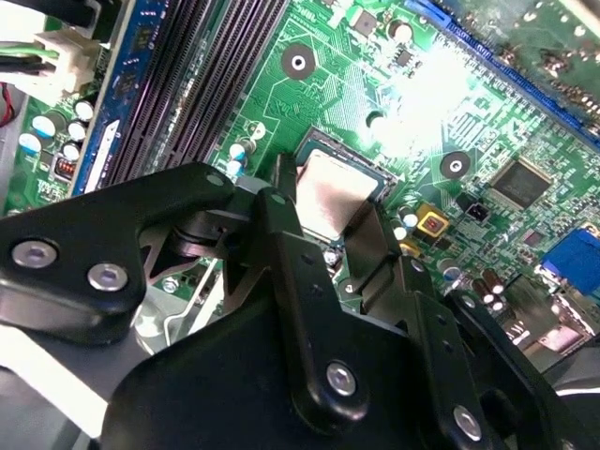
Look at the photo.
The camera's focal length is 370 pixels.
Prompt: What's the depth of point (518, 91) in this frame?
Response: Roughly 135 mm from the viewpoint.

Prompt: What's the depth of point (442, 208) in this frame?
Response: Roughly 162 mm from the viewpoint.

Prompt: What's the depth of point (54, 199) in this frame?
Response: Roughly 159 mm from the viewpoint.

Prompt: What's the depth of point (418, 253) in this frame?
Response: Roughly 171 mm from the viewpoint.

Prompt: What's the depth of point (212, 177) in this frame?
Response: Roughly 108 mm from the viewpoint.

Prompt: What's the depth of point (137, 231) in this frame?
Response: Roughly 78 mm from the viewpoint.

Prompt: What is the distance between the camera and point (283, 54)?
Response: The camera is 131 mm from point (283, 54).

